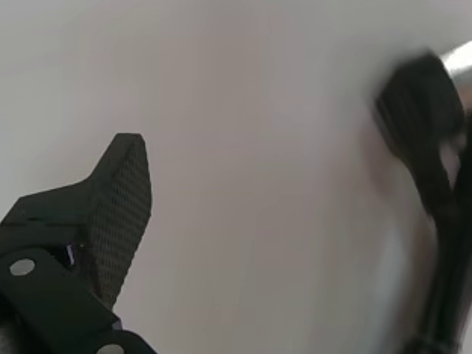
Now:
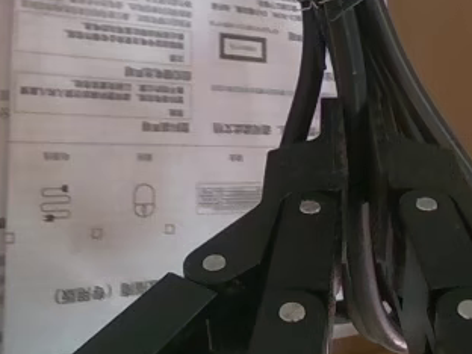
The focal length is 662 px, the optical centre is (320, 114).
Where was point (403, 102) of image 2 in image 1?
moved
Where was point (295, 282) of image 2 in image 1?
on the gripper
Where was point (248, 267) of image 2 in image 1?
on the gripper
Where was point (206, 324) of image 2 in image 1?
on the gripper
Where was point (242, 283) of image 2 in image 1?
on the gripper
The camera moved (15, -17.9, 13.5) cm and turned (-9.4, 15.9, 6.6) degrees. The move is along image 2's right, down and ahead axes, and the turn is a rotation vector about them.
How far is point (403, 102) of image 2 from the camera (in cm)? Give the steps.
In image 1: it moved, so can't triangulate
Depth by eye ≈ 14.3 cm
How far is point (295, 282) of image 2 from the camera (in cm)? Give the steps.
In image 1: it moves with the camera, so can't triangulate
Depth by eye ≈ 9.5 cm
